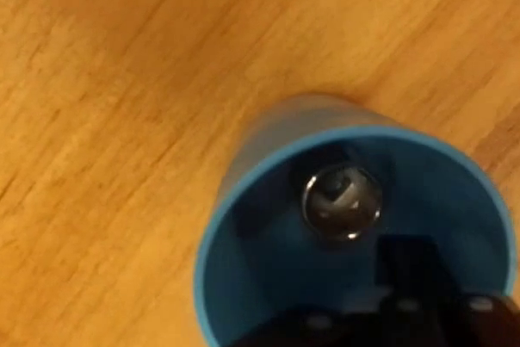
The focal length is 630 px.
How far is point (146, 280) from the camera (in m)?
0.23
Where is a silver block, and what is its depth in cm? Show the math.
Pixel: (343, 202)
Endpoints: (302, 203), (381, 203)
Size in pixels = 381 - 302 = 79 px
Physical size ≈ 2.7 cm
Depth = focal length · physical size / size in pixels = 630 · 2.7 / 79 = 21.5 cm
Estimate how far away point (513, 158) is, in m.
0.23
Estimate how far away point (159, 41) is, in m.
0.20
